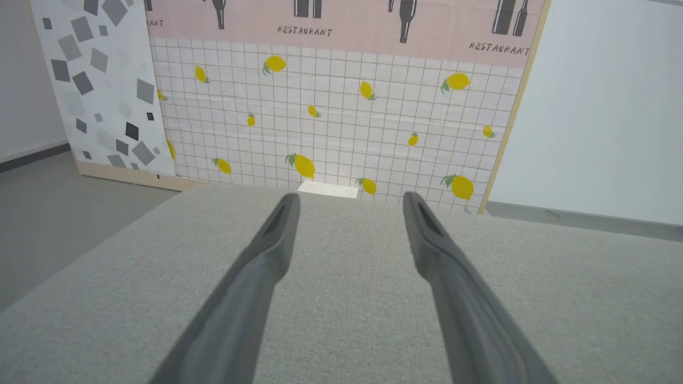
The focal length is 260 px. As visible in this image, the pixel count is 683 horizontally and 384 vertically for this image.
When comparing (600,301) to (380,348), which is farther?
(600,301)

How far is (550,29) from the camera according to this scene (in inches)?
34.40

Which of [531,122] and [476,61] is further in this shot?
[531,122]

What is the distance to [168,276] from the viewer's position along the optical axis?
11.55 inches

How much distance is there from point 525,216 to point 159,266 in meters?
1.351

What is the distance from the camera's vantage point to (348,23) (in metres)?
0.803

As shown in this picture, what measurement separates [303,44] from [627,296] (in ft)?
3.045

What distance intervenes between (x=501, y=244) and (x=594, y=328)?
147 mm

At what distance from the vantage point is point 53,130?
4.654 ft

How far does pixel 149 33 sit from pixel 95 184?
0.798 m

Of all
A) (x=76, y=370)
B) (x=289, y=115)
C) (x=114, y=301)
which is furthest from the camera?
(x=289, y=115)

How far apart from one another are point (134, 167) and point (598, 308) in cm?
153.8

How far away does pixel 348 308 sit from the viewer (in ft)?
0.879

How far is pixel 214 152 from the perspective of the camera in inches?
42.16

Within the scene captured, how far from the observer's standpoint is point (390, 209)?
1.537 ft

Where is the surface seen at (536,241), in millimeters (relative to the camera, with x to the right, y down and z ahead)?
(304, 93, 396)

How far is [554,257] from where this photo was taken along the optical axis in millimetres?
362

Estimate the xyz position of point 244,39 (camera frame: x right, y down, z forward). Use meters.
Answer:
(-0.318, -0.475, 0.863)

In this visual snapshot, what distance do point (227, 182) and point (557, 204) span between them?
144.5 centimetres

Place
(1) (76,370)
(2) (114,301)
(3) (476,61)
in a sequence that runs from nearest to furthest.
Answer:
(1) (76,370)
(2) (114,301)
(3) (476,61)

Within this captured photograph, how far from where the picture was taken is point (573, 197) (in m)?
1.097

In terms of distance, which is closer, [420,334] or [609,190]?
[420,334]

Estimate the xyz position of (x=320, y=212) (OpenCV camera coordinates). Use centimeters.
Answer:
(-3.2, 5.0, 44.4)
